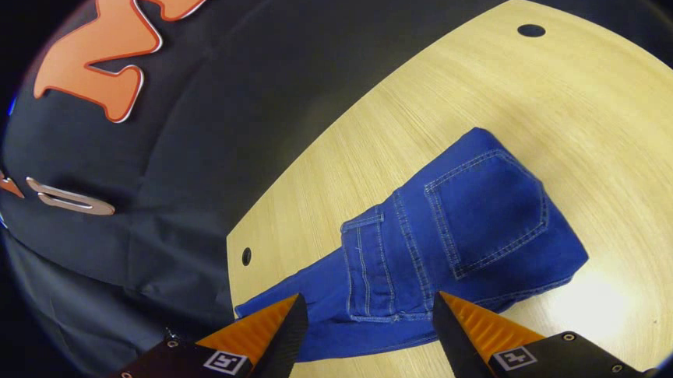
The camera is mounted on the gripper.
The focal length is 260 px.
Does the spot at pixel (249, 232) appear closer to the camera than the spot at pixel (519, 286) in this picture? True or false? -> false
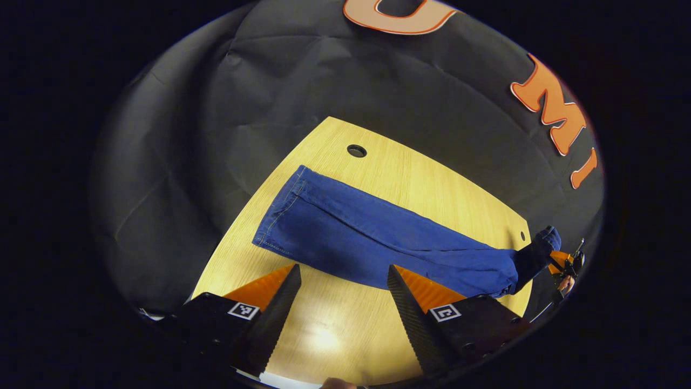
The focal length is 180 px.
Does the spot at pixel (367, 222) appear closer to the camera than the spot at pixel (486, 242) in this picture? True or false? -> true
